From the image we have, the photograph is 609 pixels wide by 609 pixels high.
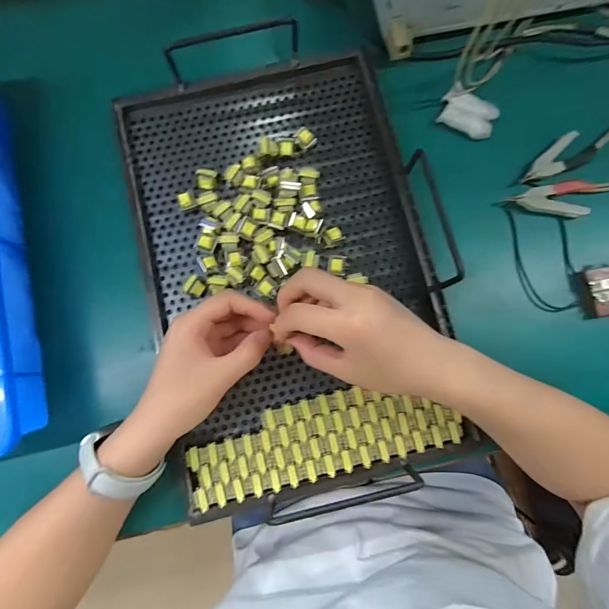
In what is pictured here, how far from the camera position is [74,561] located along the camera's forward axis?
0.287 m

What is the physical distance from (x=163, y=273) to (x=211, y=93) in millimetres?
202

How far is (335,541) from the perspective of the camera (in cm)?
39.4

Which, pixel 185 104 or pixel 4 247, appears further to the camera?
pixel 185 104

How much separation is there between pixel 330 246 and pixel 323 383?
0.135 m

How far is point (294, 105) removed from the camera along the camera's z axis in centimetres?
37.7

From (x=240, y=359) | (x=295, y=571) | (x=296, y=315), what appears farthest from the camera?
(x=295, y=571)

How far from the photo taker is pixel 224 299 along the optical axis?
0.274 metres

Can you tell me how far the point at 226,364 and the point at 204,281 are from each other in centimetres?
10.6

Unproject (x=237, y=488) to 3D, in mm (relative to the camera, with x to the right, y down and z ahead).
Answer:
(-59, 163, 309)

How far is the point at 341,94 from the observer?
380mm

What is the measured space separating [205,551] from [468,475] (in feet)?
1.905

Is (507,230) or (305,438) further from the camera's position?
(507,230)

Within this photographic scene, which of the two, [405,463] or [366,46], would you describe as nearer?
[405,463]

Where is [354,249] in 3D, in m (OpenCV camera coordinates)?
(0.051, -0.055, 0.355)

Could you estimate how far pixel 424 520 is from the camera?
415 millimetres

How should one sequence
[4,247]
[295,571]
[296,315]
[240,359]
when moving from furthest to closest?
[295,571] → [4,247] → [240,359] → [296,315]

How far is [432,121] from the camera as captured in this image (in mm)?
385

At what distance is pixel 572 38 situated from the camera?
0.397m

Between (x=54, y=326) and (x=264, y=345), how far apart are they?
237 mm

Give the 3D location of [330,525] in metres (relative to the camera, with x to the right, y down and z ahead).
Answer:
(0.031, 0.261, 0.414)

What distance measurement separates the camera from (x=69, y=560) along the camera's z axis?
0.936ft

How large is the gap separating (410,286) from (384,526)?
0.927 ft
